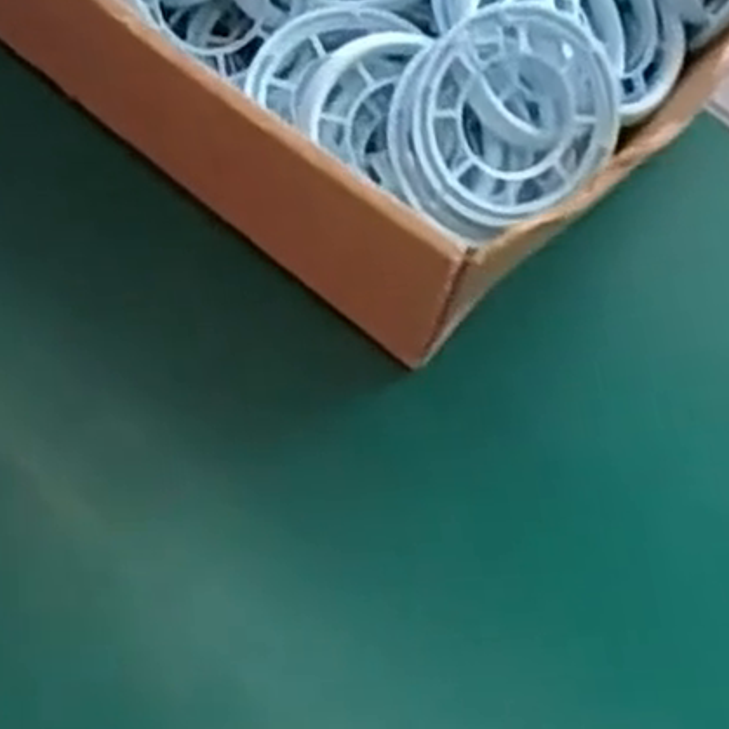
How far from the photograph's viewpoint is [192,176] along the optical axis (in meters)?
0.381

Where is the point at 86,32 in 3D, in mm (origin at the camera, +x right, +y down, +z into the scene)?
(-75, -89, 351)

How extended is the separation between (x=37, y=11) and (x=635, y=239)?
0.629 ft

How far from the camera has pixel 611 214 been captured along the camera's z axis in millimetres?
421

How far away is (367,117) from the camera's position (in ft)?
1.206

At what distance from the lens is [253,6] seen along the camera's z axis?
0.382 metres

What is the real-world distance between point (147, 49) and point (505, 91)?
0.096 meters

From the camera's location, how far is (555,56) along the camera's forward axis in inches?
14.03

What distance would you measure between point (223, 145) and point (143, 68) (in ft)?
0.096

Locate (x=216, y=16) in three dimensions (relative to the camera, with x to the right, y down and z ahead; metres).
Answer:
(-0.044, -0.105, 0.396)

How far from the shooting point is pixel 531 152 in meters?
0.362

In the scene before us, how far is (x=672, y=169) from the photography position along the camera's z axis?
0.415m

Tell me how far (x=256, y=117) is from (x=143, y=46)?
3.7 cm

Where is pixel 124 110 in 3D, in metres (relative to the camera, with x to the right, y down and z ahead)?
(-0.069, -0.073, 0.378)

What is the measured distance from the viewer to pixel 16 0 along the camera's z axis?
0.365 m

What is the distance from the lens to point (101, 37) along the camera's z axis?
0.345 metres
